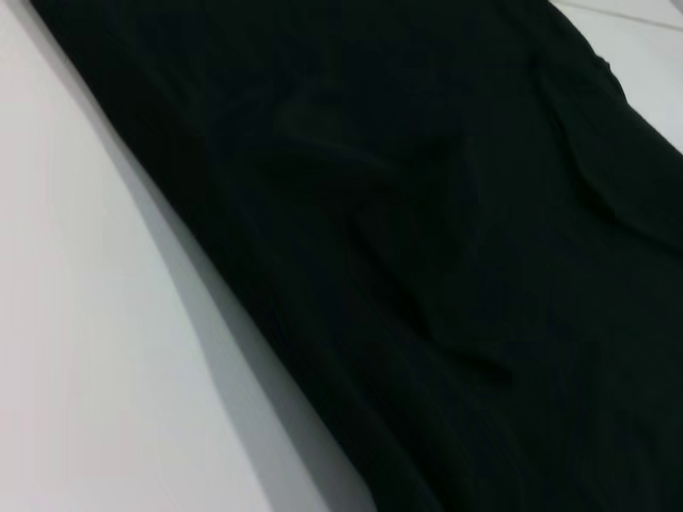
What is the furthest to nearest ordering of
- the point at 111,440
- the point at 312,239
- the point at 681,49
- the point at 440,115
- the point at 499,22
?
1. the point at 681,49
2. the point at 499,22
3. the point at 440,115
4. the point at 312,239
5. the point at 111,440

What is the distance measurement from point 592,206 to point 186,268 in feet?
0.919

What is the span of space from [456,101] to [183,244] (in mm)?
232

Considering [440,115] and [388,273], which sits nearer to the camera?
[388,273]

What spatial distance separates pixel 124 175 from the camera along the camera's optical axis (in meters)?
0.245

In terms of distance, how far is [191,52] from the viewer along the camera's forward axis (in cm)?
30.8

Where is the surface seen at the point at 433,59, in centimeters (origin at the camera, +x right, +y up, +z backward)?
(6.5, 13.0, -42.4)

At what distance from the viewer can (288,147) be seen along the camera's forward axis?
0.962 feet

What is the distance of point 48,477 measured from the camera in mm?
173

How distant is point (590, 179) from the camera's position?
42.1 centimetres

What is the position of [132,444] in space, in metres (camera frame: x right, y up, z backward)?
(-0.058, -0.053, -0.188)

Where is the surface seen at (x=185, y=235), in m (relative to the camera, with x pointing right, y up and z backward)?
(-0.056, 0.009, -0.243)

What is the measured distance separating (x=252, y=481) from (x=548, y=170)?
296 mm

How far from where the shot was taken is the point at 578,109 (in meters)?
0.476

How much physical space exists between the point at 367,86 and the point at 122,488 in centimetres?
25.7

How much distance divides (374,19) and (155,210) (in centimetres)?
23.7

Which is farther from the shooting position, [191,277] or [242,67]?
[242,67]

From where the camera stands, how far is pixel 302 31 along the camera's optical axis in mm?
366

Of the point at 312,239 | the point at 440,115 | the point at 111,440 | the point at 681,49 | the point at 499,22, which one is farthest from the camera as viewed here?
the point at 681,49

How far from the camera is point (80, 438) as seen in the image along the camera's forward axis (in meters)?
0.182

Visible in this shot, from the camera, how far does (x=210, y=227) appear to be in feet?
0.805

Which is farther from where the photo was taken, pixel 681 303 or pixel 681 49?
pixel 681 49

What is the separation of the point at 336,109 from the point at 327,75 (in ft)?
0.083
